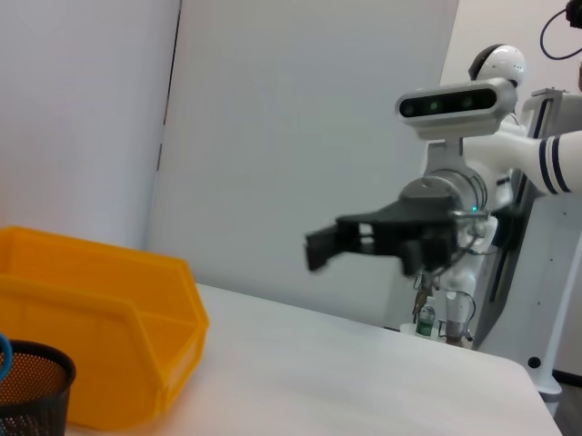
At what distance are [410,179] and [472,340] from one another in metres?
1.332

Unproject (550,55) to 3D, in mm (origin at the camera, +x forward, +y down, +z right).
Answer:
(2440, -719, 1158)

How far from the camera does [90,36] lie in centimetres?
63.5

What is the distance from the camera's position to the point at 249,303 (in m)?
0.819

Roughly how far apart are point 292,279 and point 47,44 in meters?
0.479

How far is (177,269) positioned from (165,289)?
0.079ft

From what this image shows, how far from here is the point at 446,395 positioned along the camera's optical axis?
2.097 ft

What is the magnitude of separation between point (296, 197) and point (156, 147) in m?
0.235

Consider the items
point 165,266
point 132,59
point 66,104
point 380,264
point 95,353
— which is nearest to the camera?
point 95,353

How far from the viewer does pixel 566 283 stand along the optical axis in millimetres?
1932

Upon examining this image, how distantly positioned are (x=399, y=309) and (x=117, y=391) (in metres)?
2.304

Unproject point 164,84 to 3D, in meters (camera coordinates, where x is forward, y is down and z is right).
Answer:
(0.863, -0.212, -0.187)

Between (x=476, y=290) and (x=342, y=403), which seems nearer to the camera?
(x=342, y=403)

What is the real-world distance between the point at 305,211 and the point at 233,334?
0.800ft

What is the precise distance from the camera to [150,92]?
82.0 centimetres

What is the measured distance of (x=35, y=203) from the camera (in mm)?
593

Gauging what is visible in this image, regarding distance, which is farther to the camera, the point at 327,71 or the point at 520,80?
the point at 520,80

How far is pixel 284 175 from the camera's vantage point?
2.810 feet

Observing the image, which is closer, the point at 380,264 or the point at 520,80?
the point at 380,264

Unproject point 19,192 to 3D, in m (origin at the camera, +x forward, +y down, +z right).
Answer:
(0.565, -0.029, -0.268)

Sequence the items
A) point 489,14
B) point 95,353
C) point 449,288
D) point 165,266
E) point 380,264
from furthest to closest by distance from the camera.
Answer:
1. point 489,14
2. point 449,288
3. point 380,264
4. point 165,266
5. point 95,353

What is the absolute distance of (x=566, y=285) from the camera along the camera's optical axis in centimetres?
193.2

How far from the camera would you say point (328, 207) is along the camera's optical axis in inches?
33.32
